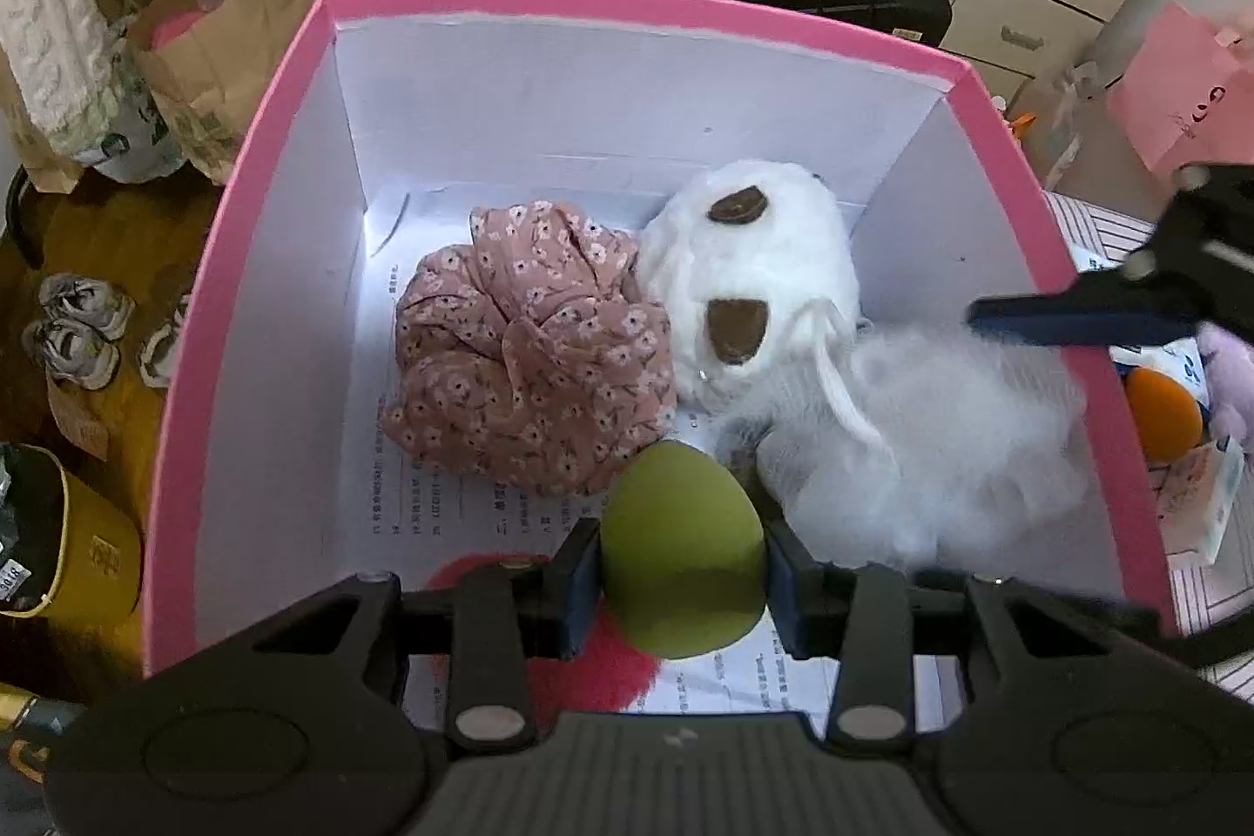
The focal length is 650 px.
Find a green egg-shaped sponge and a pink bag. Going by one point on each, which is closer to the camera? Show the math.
Green egg-shaped sponge: at (681, 531), depth ≈ 13.8 cm
Pink bag: at (1175, 91), depth ≈ 70.8 cm
Comparison: 13.8 < 70.8
Answer: green egg-shaped sponge
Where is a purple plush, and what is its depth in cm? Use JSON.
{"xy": [1233, 378], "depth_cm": 27.1}
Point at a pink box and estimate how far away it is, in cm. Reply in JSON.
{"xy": [463, 91], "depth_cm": 17.7}
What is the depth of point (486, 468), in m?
0.177
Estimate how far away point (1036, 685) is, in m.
0.062
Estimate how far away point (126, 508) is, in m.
0.700
